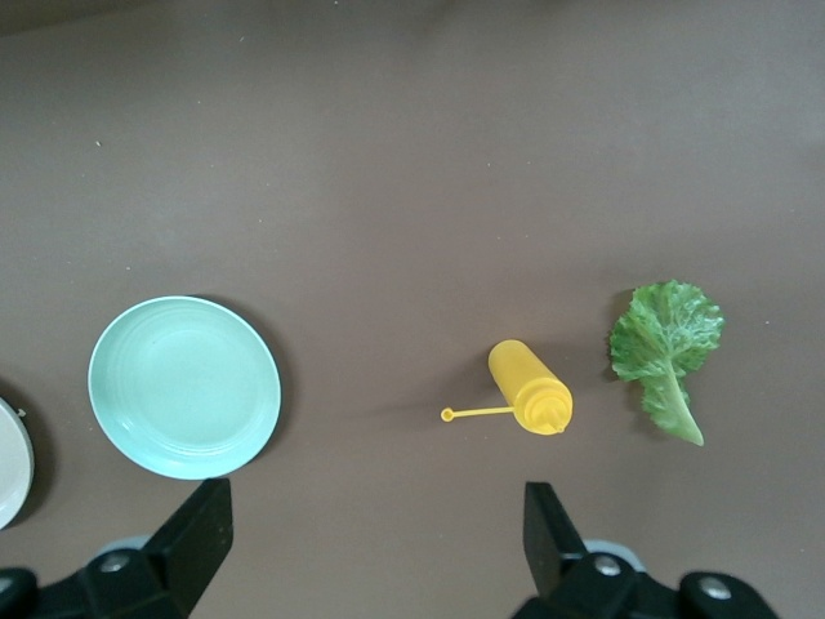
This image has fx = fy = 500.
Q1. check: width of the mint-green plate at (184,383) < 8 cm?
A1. Nope.

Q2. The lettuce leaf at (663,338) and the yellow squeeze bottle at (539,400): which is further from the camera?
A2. The lettuce leaf.

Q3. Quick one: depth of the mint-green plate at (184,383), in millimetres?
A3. 533 mm.

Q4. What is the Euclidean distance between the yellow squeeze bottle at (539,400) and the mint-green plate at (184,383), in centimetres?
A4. 37.3 cm.

